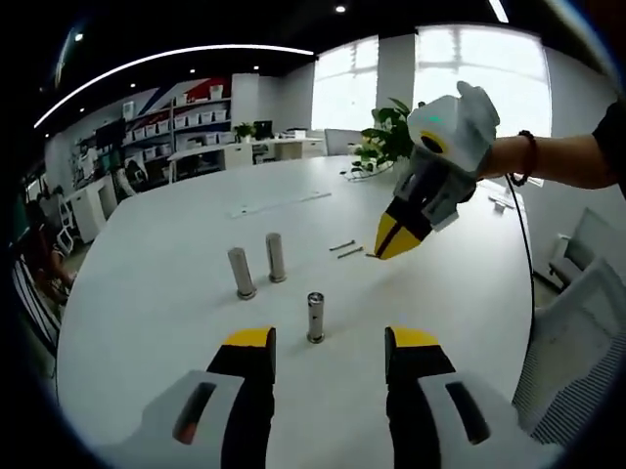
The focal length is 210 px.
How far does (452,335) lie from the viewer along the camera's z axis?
190 mm

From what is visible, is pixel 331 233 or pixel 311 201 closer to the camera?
pixel 331 233

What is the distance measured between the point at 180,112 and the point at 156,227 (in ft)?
17.126

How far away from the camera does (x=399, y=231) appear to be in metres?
0.203

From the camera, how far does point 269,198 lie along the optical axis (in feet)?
1.781

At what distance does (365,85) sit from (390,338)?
3722mm

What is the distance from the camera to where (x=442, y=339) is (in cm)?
18.8

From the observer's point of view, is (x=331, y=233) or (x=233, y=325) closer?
(x=233, y=325)

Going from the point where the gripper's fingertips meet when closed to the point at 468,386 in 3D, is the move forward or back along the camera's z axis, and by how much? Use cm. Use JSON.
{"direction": "back", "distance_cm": 7.2}

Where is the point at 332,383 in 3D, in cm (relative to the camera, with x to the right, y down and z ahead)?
(0.6, 13.0, 15.2)

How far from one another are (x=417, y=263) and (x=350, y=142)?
5.560 ft

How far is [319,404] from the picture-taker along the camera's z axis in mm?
134

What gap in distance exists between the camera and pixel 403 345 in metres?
0.080

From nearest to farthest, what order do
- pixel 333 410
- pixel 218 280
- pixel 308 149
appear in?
pixel 333 410 → pixel 218 280 → pixel 308 149

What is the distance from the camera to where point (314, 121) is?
401.3cm

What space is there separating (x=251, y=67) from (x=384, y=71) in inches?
150.78

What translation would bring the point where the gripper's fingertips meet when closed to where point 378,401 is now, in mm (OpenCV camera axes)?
(42, 84, 19)

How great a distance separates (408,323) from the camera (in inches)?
8.32

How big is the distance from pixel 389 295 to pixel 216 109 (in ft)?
18.472

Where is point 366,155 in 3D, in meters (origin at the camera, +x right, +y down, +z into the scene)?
(0.165, -0.331, 0.776)

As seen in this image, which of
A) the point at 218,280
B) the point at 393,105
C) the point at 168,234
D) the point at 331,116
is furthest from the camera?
the point at 331,116

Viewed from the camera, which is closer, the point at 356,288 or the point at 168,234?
the point at 356,288

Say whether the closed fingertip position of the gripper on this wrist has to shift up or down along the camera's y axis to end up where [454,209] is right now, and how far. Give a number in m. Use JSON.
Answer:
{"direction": "up", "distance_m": 0.086}

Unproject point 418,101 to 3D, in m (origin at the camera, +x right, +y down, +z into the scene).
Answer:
(1.195, -1.765, 2.044)

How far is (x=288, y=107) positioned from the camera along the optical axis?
4605mm

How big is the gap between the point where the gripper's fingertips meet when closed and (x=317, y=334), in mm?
80

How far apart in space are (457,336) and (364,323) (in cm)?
11.7
